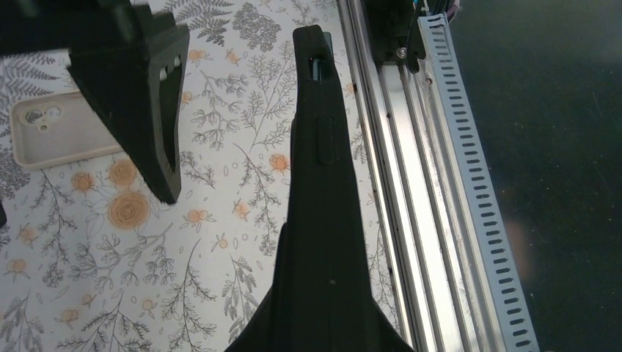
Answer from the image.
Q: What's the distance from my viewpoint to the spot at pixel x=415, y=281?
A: 34.6 centimeters
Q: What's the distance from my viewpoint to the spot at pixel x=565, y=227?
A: 38.7 centimeters
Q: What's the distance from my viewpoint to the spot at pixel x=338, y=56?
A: 40.8 centimeters
